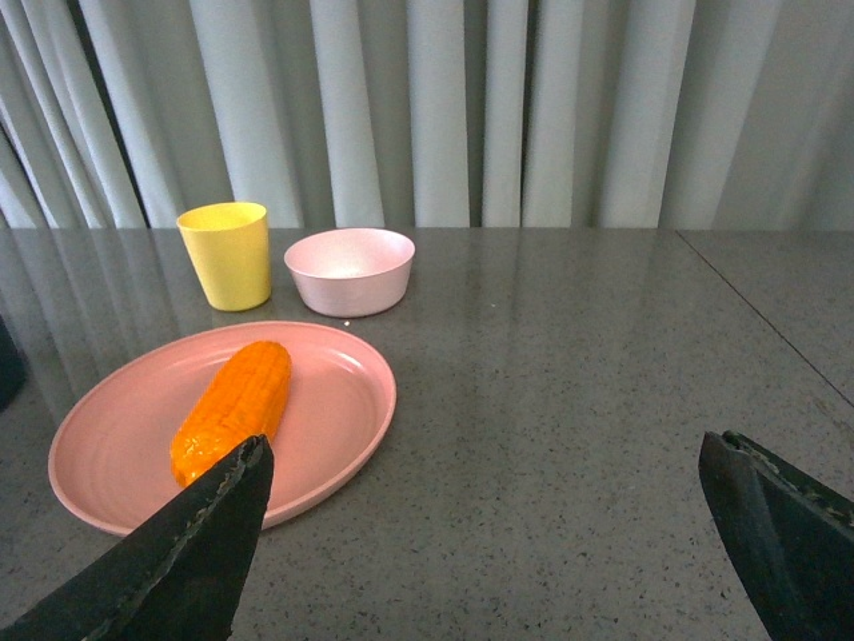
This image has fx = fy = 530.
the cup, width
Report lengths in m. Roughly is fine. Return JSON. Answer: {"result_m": 0.07}
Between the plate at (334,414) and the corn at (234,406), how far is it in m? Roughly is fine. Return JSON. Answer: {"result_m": 0.08}
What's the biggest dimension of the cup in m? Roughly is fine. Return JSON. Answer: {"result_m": 0.11}
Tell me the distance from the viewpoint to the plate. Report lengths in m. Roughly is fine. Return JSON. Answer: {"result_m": 0.36}
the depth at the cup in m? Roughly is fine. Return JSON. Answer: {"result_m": 0.46}
